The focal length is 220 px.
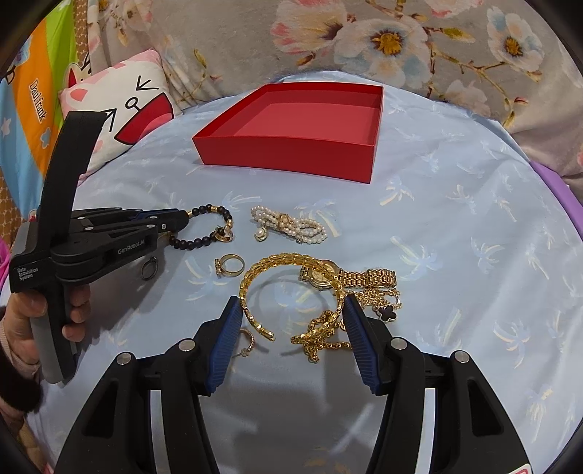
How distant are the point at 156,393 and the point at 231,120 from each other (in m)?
0.39

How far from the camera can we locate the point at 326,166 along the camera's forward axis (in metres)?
0.23

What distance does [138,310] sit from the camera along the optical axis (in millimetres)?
153

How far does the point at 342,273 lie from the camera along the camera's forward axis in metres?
0.16

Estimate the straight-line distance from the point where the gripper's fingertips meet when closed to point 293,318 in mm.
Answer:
19

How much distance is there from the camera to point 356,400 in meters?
0.10

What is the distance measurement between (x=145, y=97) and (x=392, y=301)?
694 mm

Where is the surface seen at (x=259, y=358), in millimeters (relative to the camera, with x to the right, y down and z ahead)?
(-20, 71, 127)

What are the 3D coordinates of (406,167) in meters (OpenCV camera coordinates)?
(0.145, -0.100, 0.251)

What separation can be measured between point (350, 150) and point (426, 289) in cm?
14.8

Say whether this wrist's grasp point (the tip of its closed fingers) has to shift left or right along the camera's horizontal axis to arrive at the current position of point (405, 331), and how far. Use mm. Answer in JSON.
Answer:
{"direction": "right", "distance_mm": 73}

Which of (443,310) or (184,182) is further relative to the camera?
(184,182)

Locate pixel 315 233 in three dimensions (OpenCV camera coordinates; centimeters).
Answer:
(1.9, -1.0, 18.8)

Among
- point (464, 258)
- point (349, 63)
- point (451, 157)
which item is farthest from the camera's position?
point (349, 63)

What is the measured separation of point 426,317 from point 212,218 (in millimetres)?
210

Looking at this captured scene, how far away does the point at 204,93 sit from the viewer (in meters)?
0.53

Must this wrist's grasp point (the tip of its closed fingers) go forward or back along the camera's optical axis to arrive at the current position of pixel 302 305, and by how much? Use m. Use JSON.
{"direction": "forward", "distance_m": 0.021}

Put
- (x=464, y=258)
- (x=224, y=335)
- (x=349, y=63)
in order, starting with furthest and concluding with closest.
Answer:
(x=349, y=63)
(x=464, y=258)
(x=224, y=335)

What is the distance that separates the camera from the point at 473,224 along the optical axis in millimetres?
181

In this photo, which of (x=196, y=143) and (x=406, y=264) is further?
(x=196, y=143)

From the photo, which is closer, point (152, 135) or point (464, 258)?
point (464, 258)

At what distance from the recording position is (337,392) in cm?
10.9

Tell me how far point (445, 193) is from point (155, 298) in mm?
316

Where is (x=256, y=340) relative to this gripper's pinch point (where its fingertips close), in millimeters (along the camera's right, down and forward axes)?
(-24, 25, 6)

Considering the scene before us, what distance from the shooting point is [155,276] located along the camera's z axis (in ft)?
0.58

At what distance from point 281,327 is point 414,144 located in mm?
321

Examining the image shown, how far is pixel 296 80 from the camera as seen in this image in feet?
1.43
